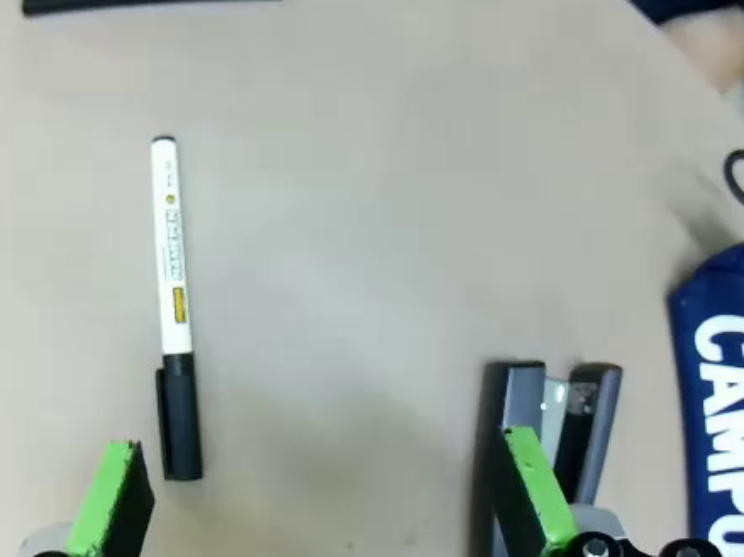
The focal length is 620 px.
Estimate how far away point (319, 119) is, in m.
0.256
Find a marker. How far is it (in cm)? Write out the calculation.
Pixel: (175, 381)
Opposite edges: (157, 139), (183, 480)
Span in the image = sqrt((183 - 157)**2 + (480 - 139)**2) = 342 px
Real span ~ 13.6 cm
Distance from the camera = focal length * real span / span in the image = 620 * 13.6 / 342 = 24.7 cm
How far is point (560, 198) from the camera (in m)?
0.265
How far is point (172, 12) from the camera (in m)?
0.253
